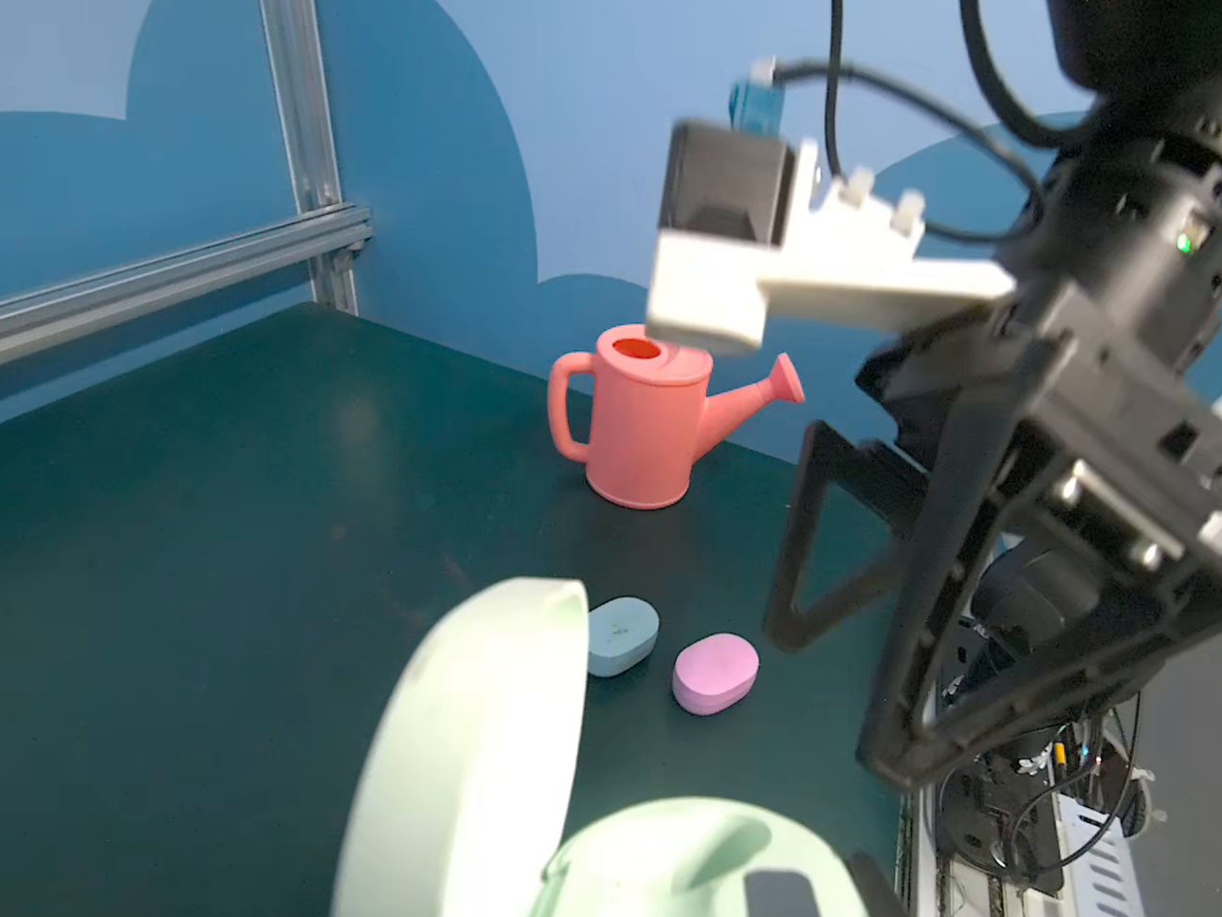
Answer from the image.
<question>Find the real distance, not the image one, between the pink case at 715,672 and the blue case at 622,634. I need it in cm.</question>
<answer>6.2</answer>
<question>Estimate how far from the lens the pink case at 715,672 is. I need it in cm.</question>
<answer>39.9</answer>
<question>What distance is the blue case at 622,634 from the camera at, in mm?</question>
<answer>403</answer>
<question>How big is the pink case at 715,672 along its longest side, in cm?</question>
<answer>6.0</answer>
